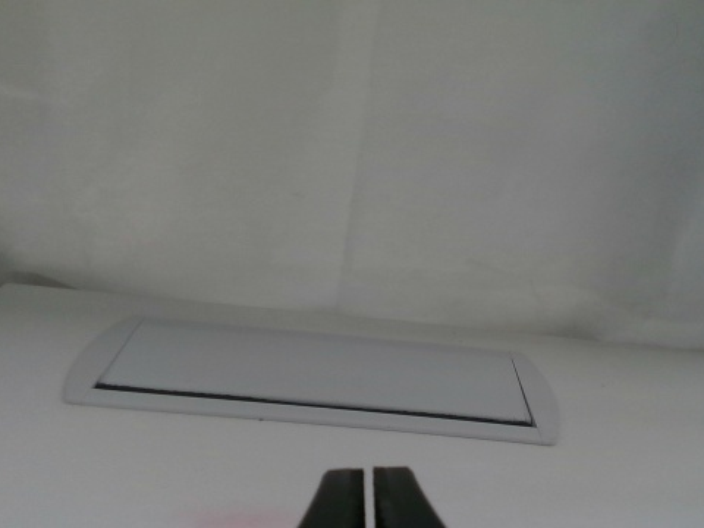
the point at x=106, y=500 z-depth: 367 millimeters
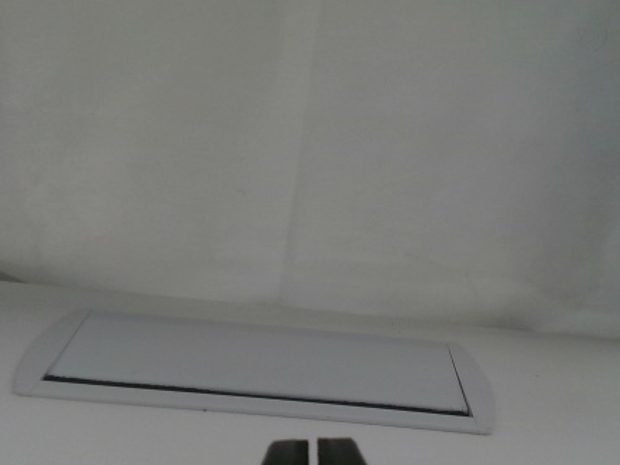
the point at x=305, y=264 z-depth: 574 millimeters
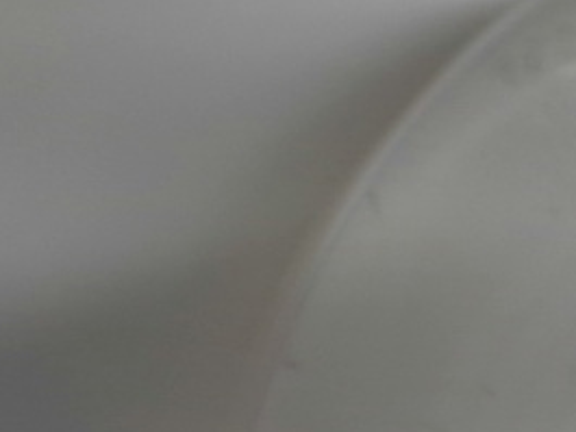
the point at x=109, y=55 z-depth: 140 millimeters
